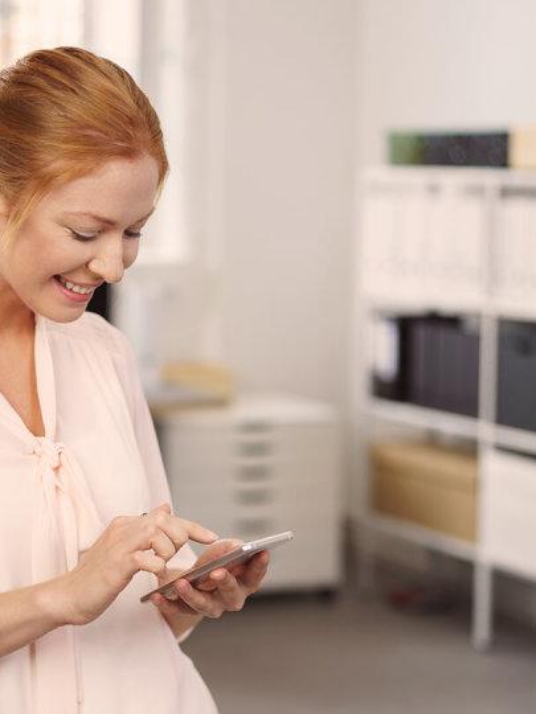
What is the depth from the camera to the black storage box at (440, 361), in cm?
486.3
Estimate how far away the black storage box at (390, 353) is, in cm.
508.6
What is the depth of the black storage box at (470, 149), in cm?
476.2
